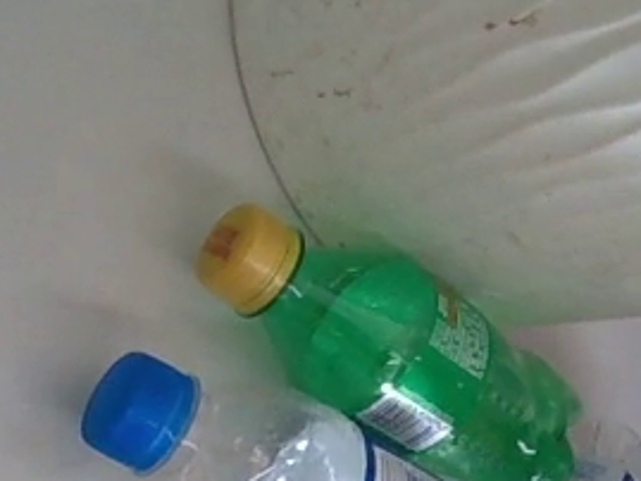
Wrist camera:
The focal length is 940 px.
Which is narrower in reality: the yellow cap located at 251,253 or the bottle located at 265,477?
the yellow cap
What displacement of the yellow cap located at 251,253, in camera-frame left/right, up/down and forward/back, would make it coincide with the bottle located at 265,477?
right 0.6 cm, then down 6.5 cm, then back 0.9 cm
